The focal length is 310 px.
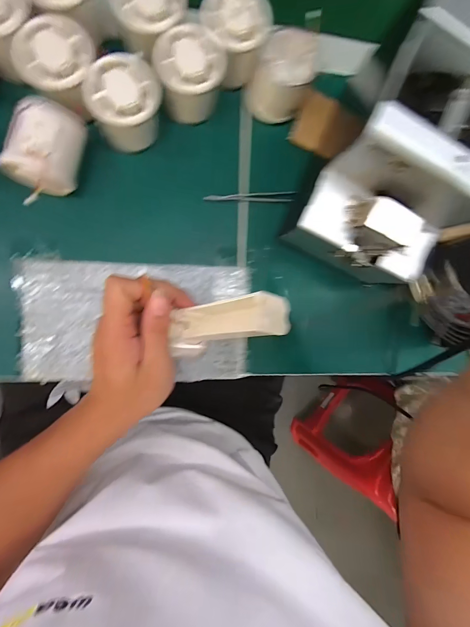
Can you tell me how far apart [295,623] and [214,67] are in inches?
16.89

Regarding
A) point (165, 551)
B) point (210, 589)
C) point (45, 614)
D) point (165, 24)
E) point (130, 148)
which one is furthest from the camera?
point (130, 148)

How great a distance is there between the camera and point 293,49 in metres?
0.283

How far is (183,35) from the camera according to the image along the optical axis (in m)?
0.273

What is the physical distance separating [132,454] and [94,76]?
0.366 meters

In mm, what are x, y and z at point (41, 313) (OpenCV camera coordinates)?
(-194, 0, 309)

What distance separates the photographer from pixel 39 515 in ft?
0.900

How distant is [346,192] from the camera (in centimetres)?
26.9

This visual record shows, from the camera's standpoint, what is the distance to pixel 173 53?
0.883ft

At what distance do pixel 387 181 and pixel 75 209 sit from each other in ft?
0.967

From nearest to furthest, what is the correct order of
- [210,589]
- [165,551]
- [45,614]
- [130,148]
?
[45,614] < [210,589] < [165,551] < [130,148]

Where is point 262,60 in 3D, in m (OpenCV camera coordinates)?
(0.026, -0.242, 0.295)

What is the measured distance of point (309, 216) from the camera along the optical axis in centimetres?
27.4

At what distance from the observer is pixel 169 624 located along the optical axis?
0.188 meters

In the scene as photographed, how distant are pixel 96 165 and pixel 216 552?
365 mm

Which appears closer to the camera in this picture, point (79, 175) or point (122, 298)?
point (122, 298)

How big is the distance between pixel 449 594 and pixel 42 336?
0.391 metres

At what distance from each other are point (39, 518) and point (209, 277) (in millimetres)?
273

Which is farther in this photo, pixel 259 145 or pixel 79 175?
pixel 259 145

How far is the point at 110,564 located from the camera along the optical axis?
0.218 m

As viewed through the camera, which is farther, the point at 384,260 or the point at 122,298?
the point at 384,260

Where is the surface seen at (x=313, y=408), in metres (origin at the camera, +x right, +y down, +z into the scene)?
(0.258, 0.315, 1.016)

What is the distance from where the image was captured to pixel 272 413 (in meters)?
0.592
